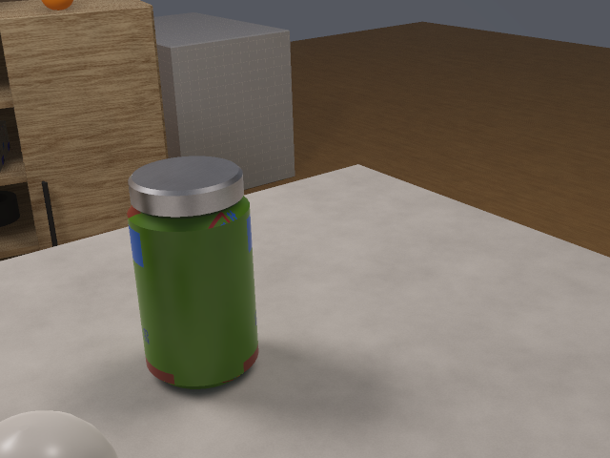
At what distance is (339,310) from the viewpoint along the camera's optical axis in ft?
1.649

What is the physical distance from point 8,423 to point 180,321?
0.121m

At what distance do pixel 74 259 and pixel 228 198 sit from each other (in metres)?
0.243

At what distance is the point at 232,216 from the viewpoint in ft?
1.296

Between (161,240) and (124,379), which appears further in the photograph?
(124,379)

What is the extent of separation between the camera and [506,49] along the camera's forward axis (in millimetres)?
5158

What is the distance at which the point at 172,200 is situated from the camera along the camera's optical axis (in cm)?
37.9

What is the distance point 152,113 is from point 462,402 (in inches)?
50.59

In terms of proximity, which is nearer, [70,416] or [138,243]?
[70,416]

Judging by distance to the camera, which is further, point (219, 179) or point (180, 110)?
point (180, 110)

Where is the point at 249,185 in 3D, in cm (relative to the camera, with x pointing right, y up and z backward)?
(-20.1, 15.6, -279.0)

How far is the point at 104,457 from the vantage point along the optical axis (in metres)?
0.297

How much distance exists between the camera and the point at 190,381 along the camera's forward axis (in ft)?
1.368

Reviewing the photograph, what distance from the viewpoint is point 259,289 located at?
53.3 cm

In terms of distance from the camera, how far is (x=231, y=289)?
40.5cm

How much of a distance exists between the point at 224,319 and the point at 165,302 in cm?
3.2

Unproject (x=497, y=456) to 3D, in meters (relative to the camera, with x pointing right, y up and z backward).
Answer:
(0.091, -0.108, -0.368)
